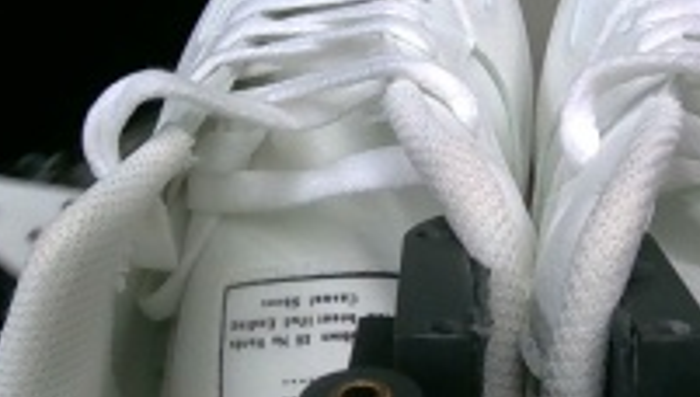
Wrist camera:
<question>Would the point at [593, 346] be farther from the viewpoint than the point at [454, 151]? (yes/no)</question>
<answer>no</answer>
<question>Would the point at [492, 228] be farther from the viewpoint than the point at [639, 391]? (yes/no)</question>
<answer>yes</answer>
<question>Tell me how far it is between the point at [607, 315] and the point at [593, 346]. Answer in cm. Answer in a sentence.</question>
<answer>It's about 0.4 cm.</answer>
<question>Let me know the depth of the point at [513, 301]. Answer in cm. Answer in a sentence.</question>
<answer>It's roughly 9.3 cm from the lens.</answer>
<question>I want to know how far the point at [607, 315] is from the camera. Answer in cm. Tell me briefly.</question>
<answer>Around 8.2 cm.</answer>
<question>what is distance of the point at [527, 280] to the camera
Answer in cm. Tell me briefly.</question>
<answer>9.4 cm or so.</answer>
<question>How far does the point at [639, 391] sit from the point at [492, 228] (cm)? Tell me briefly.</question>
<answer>About 3.0 cm.</answer>
